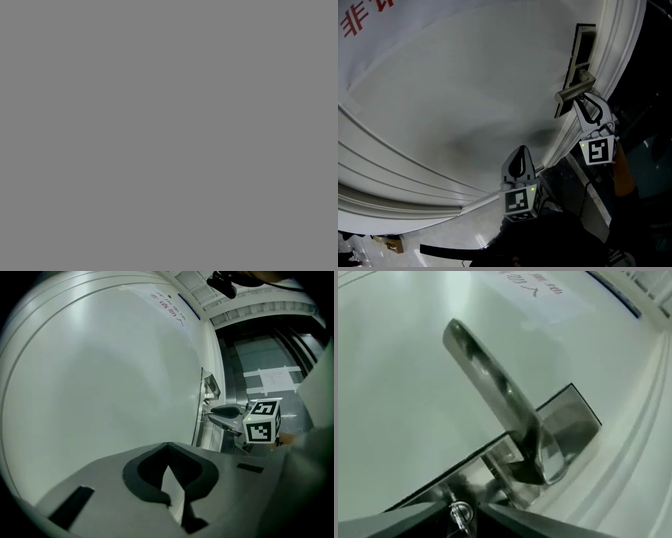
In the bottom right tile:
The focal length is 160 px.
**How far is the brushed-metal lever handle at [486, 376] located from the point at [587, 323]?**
The straight-line distance between the brushed-metal lever handle at [486, 376] and the point at [587, 323] is 0.319 meters.

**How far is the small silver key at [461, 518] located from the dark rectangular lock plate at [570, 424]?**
The straight-line distance between the small silver key at [461, 518] and the dark rectangular lock plate at [570, 424] is 0.156 meters.

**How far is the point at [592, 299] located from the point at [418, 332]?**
The straight-line distance between the point at [592, 299] and the point at [418, 332] is 0.459 meters.

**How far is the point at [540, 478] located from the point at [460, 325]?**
The straight-line distance between the point at [540, 478] and the point at [460, 325] is 0.124 meters.

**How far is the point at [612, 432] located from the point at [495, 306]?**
The straight-line distance between the point at [612, 432] and the point at [495, 306] is 0.253 meters.

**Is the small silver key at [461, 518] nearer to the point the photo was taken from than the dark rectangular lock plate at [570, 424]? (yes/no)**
Yes.

